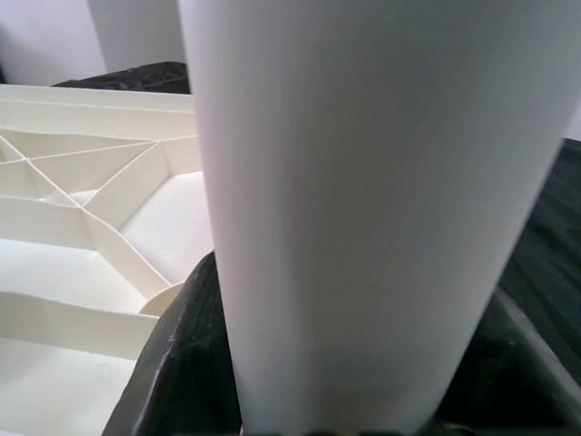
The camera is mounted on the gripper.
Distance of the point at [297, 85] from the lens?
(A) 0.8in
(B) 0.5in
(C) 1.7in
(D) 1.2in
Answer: C
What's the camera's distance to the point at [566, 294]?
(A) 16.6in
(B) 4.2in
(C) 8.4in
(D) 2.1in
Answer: C
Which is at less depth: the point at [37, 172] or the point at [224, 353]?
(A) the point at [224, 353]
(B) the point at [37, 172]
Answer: A
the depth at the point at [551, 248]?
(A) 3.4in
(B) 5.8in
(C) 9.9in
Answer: C
